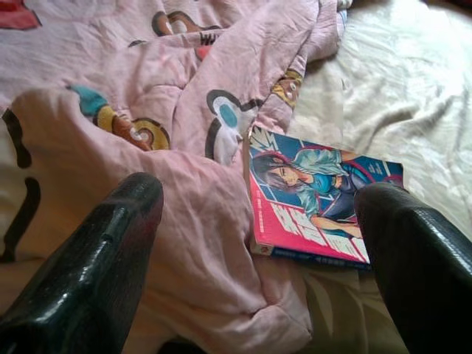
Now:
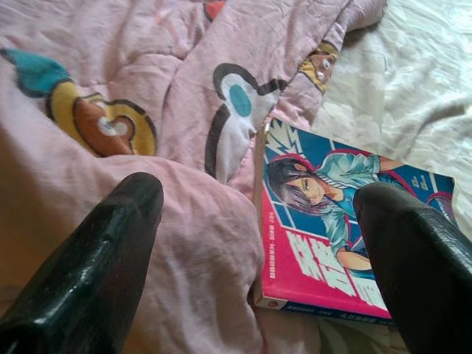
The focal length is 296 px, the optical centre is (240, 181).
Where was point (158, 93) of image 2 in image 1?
[168, 111]
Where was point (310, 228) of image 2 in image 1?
[289, 201]
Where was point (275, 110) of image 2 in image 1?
[255, 121]
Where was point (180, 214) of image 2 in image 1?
[193, 180]
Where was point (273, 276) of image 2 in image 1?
[262, 231]
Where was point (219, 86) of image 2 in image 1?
[211, 106]
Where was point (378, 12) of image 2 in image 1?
[332, 45]
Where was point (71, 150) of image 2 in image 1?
[121, 142]
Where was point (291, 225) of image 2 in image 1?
[274, 199]
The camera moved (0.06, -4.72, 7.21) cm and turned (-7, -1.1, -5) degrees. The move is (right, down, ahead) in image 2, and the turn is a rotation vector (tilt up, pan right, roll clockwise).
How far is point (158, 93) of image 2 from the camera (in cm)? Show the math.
Same point in image 1: (168, 111)
Lens distortion: small
Corrected for the turn = (168, 111) rotated by (7, 1.1, 5) degrees = (180, 66)
Shift in y = 66 - 93 = -27 px
Pixels from centre = 66 - 181 = -115 px
Depth = (focal length * move down - pixels from centre * move ahead) / shift = (296 * (-4.72) - (-115) * 7.21) / (-27) = (-1397.12 - (-829.15)) / (-27) = -567.97 / (-27) = 21.0 cm
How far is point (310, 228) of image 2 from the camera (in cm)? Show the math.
Same point in image 1: (289, 201)
Lens distortion: small
Corrected for the turn = (289, 201) rotated by (7, 1.1, 5) degrees = (294, 169)
Shift in y = 169 - 228 = -59 px
Pixels from centre = 169 - 181 = -12 px
Depth = (focal length * move down - pixels from centre * move ahead) / shift = (296 * (-4.72) - (-12) * 7.21) / (-59) = (-1397.12 - (-86.52)) / (-59) = -1310.6 / (-59) = 22.2 cm
